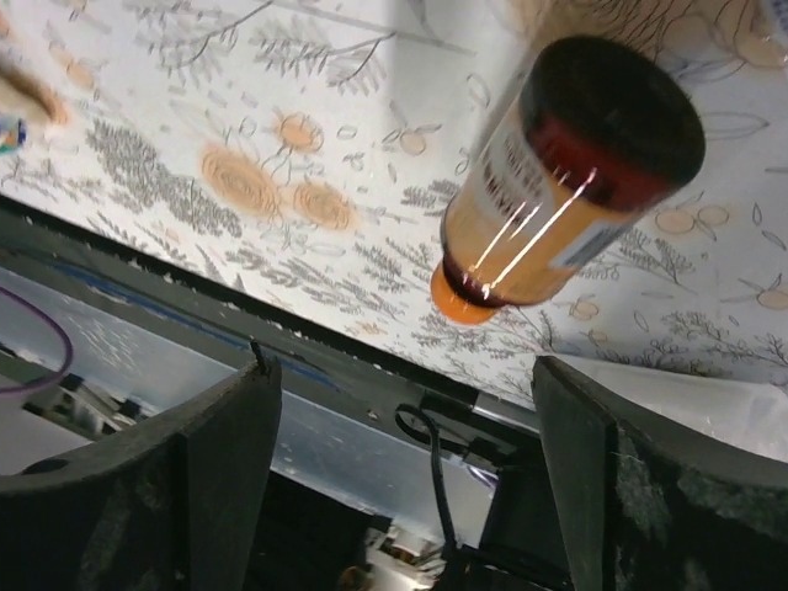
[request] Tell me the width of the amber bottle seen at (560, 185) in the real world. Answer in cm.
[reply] I'd put it at 4.1cm.
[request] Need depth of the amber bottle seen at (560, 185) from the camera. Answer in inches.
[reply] The depth is 4.6in.
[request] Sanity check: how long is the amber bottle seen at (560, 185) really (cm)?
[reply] It's about 7.5cm long.
